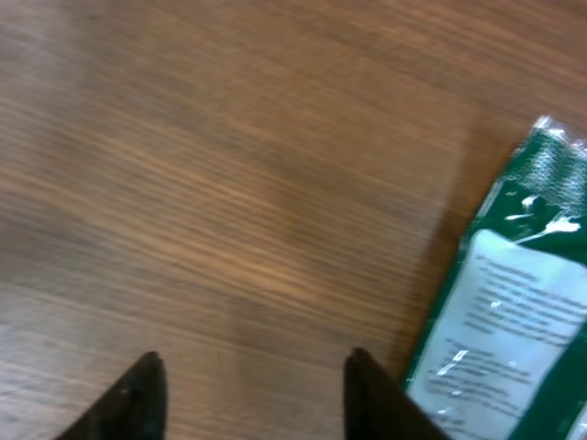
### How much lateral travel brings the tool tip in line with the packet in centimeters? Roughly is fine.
right by 11 cm

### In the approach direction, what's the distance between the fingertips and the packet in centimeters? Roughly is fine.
about 5 cm

